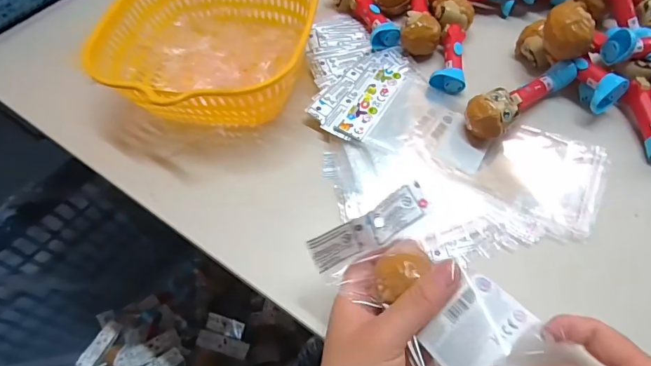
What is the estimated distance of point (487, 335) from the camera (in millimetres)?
227

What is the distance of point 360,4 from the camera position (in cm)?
47.7

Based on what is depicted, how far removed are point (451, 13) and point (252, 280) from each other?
346 mm

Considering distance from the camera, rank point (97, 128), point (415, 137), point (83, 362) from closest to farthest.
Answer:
point (415, 137) < point (97, 128) < point (83, 362)

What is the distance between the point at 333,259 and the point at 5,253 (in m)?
0.823

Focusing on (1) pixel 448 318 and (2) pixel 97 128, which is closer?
(1) pixel 448 318

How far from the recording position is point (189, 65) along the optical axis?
461mm

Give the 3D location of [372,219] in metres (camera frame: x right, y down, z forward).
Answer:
(0.033, 0.024, 0.280)

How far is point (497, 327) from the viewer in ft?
0.747

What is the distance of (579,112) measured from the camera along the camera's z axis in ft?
1.322

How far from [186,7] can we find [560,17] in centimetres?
40.2

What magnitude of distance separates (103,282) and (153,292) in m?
0.112

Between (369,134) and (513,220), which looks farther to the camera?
(369,134)

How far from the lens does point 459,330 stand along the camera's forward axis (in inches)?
9.21

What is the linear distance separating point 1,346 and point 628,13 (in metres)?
1.227

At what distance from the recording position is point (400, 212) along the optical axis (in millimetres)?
297

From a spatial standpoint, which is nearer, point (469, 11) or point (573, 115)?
point (573, 115)

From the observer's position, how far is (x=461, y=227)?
1.134 feet

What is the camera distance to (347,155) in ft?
1.290

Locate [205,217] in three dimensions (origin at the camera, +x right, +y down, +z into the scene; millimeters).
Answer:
(-107, 30, 390)

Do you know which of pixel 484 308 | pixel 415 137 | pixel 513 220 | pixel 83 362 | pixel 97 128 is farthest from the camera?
pixel 83 362

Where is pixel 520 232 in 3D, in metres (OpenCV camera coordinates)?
(0.166, 0.042, 0.338)

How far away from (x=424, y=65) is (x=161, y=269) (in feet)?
2.921
